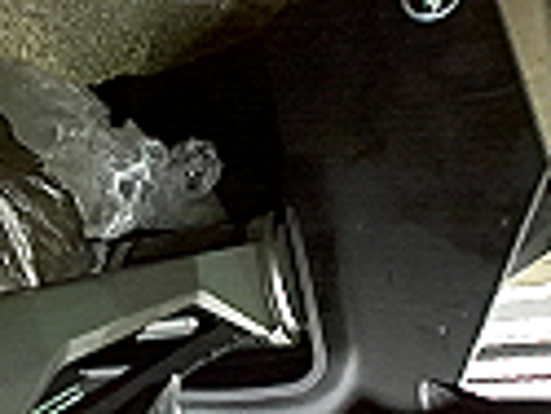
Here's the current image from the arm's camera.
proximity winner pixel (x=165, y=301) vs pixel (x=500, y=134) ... Pixel (x=165, y=301).
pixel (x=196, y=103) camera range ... 19.3 inches.
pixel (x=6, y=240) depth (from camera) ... 9.4 inches.
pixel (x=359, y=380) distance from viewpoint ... 15.4 inches.
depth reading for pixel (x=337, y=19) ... 16.8 inches.
